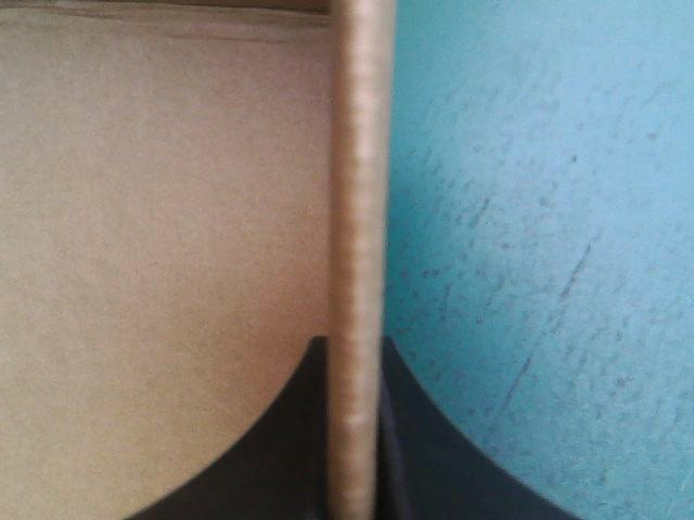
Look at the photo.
depth of point (268, 124)	6 in
depth reading for point (519, 296)	9 in
Distance (point (322, 446), point (268, 124))	4 in
range to point (651, 255)	9 in
which nearer point (593, 246) or point (133, 303)	point (133, 303)
point (564, 157) range from camera	9 in
